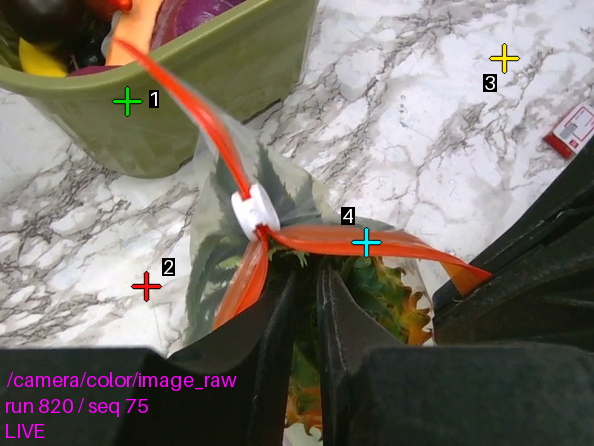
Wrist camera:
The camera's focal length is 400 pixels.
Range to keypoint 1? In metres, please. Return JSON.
{"answer_m": 0.262}

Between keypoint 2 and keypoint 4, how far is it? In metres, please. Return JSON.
{"answer_m": 0.291}

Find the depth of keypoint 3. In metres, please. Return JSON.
{"answer_m": 0.483}

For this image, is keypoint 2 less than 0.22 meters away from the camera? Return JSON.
{"answer": false}

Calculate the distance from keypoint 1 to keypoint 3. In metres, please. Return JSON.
{"answer_m": 0.446}

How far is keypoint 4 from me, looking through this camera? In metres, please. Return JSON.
{"answer_m": 0.121}

